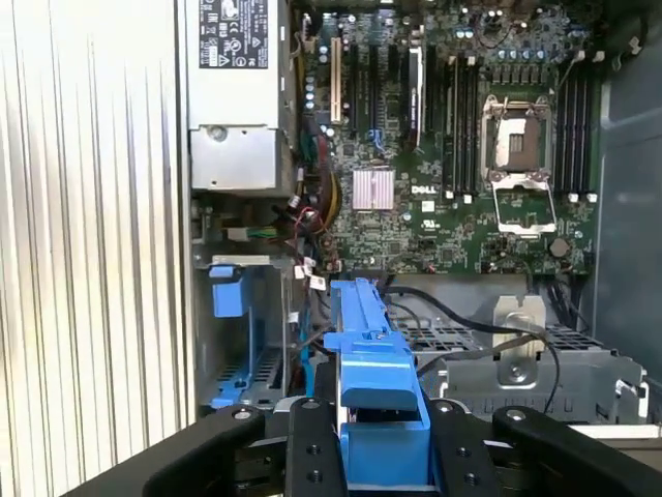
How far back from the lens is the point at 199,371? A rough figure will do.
340 mm
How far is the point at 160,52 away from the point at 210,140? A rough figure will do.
73 mm
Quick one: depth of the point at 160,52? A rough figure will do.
299 mm
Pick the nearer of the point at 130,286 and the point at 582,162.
the point at 130,286
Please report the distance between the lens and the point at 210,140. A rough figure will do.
307 mm
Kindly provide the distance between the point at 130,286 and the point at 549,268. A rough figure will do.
433 mm
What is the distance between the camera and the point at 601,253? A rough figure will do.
452 mm
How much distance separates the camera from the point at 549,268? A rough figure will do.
467 mm
